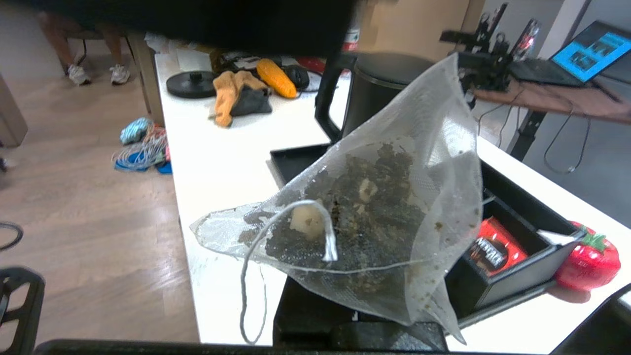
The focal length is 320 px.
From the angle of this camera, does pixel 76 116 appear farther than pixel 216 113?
Yes

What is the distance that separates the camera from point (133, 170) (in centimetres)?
202.9

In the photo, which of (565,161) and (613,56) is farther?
(565,161)

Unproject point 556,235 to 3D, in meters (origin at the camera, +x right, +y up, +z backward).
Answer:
(0.245, -0.056, -0.325)

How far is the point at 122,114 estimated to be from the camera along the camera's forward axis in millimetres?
2636

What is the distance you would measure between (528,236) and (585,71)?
4.055 ft

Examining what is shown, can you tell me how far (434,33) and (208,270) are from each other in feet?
11.307

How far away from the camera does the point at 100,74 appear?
3.392 metres

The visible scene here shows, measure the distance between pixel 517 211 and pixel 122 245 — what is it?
1.697 meters

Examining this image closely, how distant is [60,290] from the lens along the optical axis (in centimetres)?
135.6

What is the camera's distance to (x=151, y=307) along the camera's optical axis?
51.17 inches

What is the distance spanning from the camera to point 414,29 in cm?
311.0

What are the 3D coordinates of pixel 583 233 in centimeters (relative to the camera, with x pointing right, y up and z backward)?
(27.1, -5.4, -32.2)

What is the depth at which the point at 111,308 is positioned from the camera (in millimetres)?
1293

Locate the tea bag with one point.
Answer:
(374, 222)

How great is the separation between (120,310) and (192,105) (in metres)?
0.999

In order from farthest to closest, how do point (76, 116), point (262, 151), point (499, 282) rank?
point (76, 116) > point (262, 151) > point (499, 282)

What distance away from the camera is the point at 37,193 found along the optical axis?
1847 mm
